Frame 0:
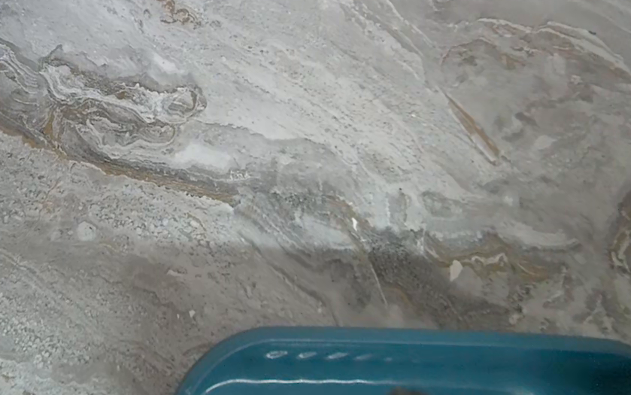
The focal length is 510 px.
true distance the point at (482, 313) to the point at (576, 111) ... 16.0 cm
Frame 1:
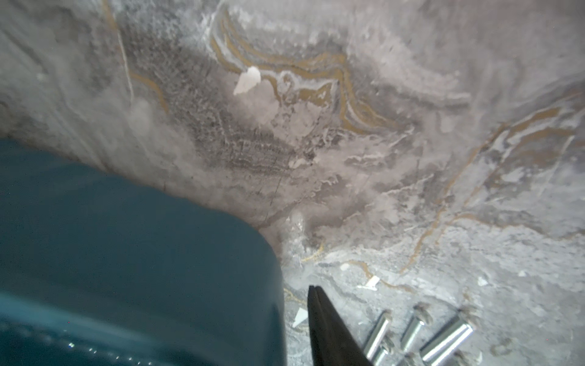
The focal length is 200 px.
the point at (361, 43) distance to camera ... 7.6 cm
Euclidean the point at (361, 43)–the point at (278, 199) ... 6.9 cm
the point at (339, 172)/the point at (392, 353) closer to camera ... the point at (339, 172)
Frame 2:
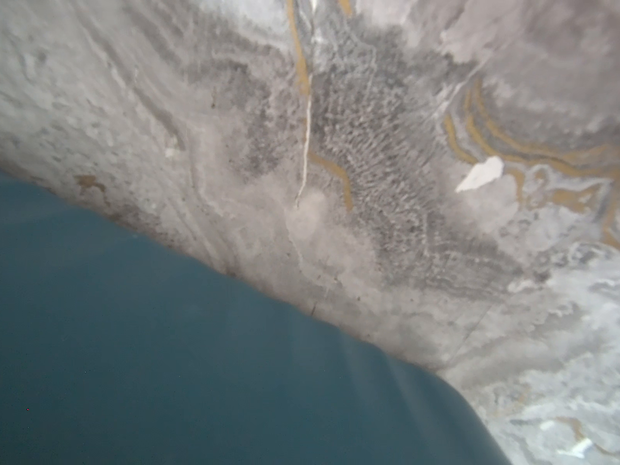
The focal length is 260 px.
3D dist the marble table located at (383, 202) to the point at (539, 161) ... 4.4 cm
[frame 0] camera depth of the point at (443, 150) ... 36.1 cm
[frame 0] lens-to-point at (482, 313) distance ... 33.5 cm
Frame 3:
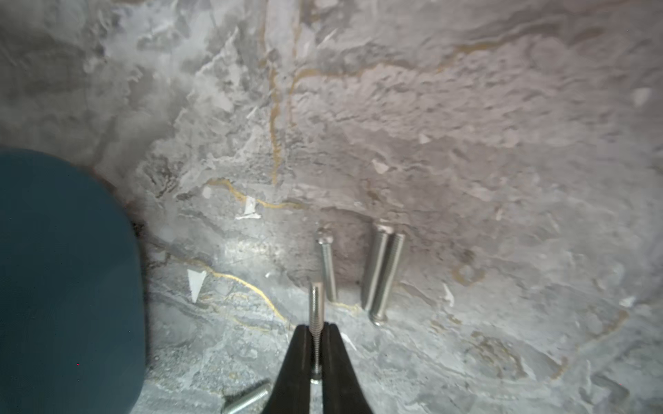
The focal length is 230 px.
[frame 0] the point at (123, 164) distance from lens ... 27.4 cm
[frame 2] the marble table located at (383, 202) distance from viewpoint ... 7.9 cm
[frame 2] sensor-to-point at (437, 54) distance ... 6.7 cm
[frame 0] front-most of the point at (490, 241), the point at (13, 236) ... the point at (13, 236)
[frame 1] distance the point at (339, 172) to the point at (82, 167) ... 12.2 cm
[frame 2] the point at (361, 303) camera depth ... 9.0 cm
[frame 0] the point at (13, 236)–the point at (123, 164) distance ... 7.1 cm
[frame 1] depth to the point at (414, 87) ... 8.0 cm
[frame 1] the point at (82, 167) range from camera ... 9.8 cm
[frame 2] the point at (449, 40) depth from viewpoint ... 6.6 cm
